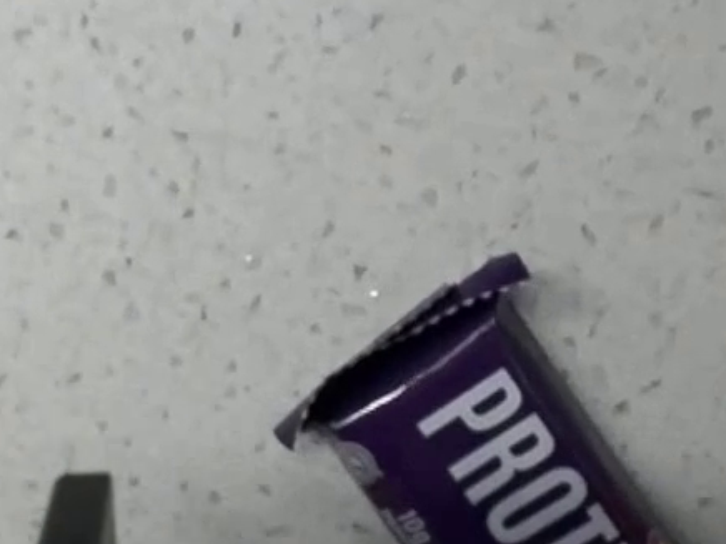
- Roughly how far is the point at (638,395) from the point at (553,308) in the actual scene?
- 0.021 metres
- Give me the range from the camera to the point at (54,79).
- 0.217 metres
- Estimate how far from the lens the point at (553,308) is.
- 0.216 metres
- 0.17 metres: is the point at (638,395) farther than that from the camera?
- yes
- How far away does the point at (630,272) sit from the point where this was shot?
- 0.215 metres
